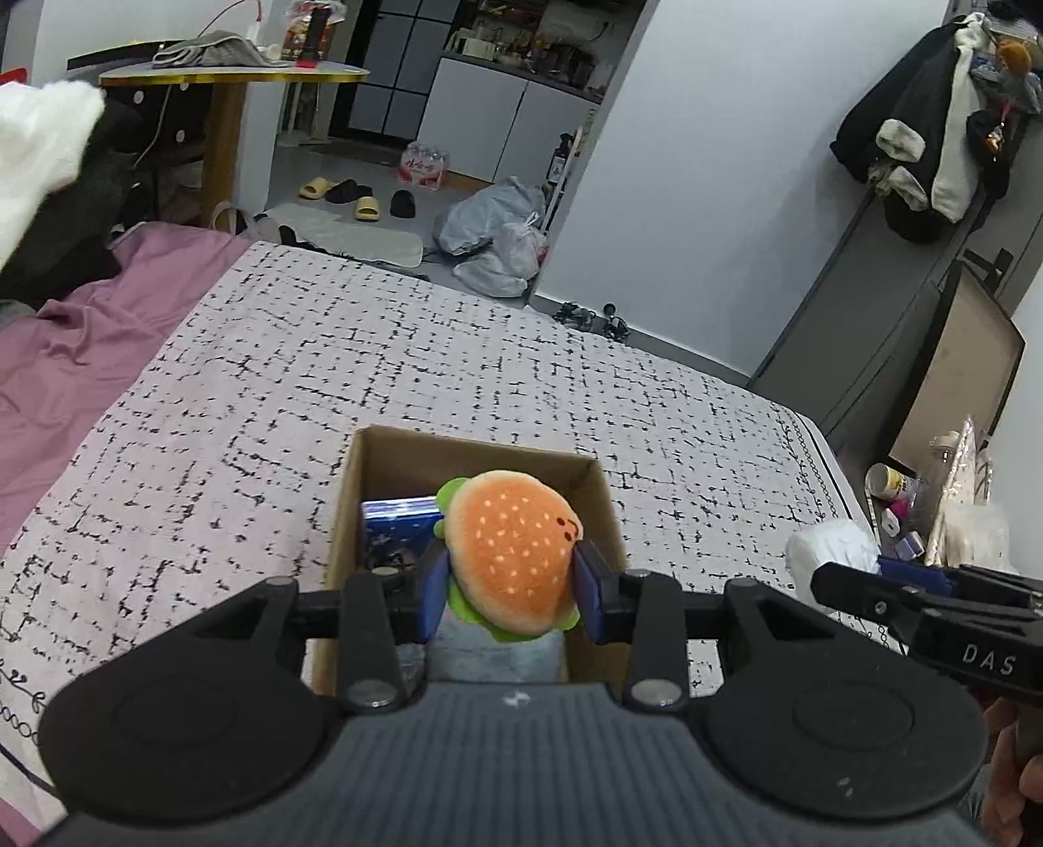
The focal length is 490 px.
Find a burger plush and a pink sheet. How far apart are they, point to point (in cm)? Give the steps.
Burger plush: at (512, 533), depth ≈ 13.9 cm
Pink sheet: at (117, 313), depth ≈ 39.8 cm
Gap across the image ≈ 47.8 cm
Depth gap = 39.8 - 13.9 = 25.9 cm
Straight-line distance = √(gap across the image² + depth gap²) = √(47.8² + 25.9²) = 54.4 cm
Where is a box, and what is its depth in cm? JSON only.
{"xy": [389, 462], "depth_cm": 29.9}
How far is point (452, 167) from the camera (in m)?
2.402
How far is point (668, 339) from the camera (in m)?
1.696
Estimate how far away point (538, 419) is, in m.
0.500
